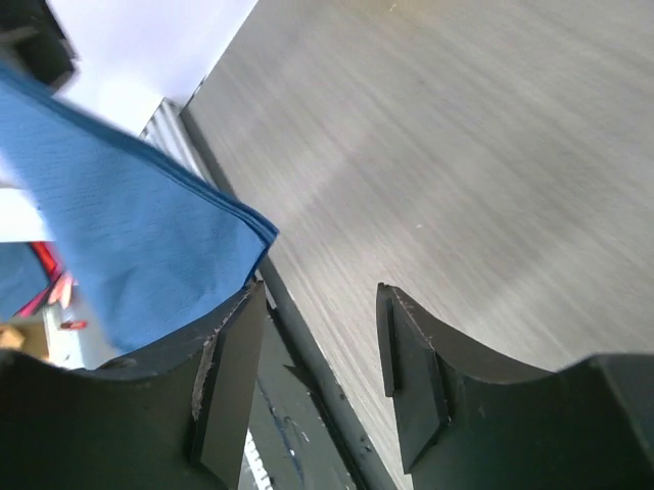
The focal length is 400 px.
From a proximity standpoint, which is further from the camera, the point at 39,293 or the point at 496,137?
the point at 39,293

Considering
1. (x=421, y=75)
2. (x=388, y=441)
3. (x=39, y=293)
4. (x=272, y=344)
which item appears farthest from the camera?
(x=39, y=293)

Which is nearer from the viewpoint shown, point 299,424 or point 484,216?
point 484,216

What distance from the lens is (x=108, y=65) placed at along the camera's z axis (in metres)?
0.65

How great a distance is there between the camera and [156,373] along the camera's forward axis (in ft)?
0.21

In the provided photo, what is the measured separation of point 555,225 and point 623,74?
0.13m

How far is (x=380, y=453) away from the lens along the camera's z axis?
0.39 m

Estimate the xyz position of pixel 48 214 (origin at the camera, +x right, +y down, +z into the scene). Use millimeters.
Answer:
(-111, -12, 157)

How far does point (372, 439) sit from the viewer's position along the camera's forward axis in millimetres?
396

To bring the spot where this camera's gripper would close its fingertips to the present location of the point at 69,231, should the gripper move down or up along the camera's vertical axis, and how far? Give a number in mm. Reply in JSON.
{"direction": "up", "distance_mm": 23}

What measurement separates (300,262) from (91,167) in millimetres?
345

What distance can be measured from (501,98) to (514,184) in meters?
0.09

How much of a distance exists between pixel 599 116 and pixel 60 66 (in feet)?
1.22

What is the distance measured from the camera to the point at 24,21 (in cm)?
18.0

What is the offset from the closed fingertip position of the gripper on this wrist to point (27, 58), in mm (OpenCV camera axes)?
(-136, -104, 34)

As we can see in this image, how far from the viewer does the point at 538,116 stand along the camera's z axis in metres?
0.35

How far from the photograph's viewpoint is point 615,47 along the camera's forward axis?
32.0 centimetres

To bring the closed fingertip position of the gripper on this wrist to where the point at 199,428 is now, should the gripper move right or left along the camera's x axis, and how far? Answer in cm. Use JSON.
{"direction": "left", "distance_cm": 2.1}

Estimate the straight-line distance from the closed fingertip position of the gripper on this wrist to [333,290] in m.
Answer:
0.30

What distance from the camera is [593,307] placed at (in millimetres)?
304

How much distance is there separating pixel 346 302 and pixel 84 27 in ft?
1.87

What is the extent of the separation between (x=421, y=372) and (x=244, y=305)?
0.06m

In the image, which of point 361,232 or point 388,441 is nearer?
point 388,441

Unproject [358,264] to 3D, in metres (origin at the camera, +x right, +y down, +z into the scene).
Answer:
(0.032, 0.022, 0.437)

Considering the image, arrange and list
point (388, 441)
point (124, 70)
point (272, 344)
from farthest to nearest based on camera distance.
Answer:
1. point (124, 70)
2. point (272, 344)
3. point (388, 441)

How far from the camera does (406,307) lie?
114 millimetres

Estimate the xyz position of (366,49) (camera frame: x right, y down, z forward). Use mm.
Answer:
(45, -232, 473)
